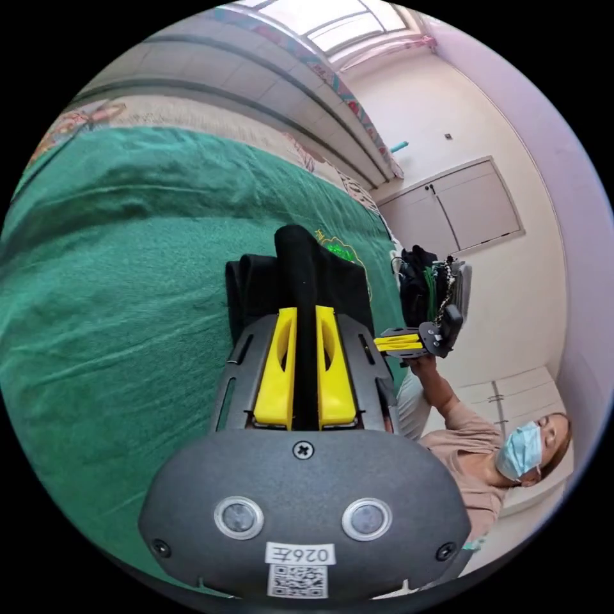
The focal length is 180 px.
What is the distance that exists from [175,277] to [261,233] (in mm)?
173

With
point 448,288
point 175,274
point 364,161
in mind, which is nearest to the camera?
point 175,274

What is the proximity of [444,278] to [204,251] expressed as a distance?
0.98 meters

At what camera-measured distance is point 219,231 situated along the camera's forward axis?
236 mm

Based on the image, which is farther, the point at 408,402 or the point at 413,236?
the point at 413,236

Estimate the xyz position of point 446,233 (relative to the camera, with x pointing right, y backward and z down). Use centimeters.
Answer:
(198.5, -199.5, -113.2)

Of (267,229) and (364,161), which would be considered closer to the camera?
(267,229)

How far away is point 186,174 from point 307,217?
0.928 feet

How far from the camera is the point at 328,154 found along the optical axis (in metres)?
1.28

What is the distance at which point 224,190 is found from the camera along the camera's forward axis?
0.24 metres

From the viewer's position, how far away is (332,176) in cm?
66.1

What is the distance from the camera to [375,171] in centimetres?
179.0

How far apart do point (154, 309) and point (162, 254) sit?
69 mm

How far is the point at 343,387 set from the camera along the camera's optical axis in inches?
2.90

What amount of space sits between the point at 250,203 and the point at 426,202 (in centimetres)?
282.0

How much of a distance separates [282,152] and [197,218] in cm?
41.3

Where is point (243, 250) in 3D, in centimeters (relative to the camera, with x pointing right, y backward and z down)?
(-10.1, -25.9, -9.5)

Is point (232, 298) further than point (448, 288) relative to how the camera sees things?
No

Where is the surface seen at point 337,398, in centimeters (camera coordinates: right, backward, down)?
(1.2, -6.9, 3.6)

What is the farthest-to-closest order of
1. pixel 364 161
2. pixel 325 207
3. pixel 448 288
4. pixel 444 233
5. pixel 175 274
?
pixel 444 233 > pixel 364 161 > pixel 448 288 > pixel 325 207 > pixel 175 274

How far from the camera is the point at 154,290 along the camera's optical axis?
0.15 meters

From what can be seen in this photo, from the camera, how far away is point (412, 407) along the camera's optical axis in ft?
1.73

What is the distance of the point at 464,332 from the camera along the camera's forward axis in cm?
206.4
